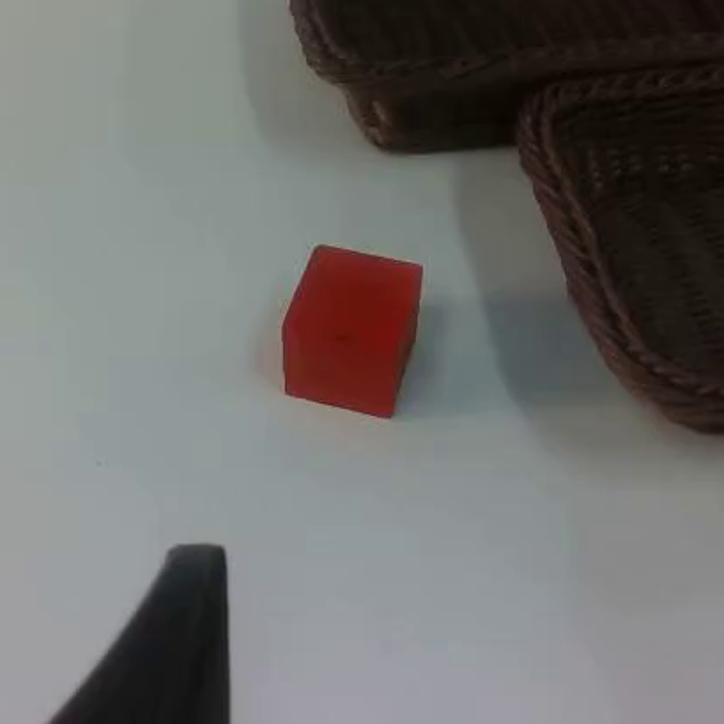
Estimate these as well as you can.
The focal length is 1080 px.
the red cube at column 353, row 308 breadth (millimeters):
51
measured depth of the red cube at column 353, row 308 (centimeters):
44
